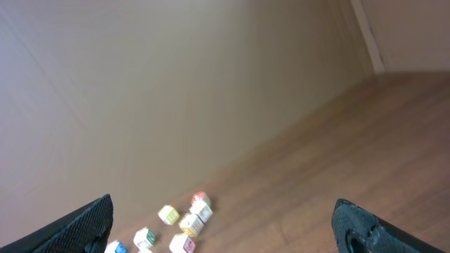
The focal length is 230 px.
the cream cube at (181, 243) left-right relation to gripper: left
the football cube at (191, 224) left-right relation to gripper: left
wrist image vertical delta from the tool axis to the cream cube at (181, 243): 11.5 inches down
axial distance tip to the cream cube at (181, 243): 8.4 inches
estimated depth of the football cube at (191, 224): 17.6 inches
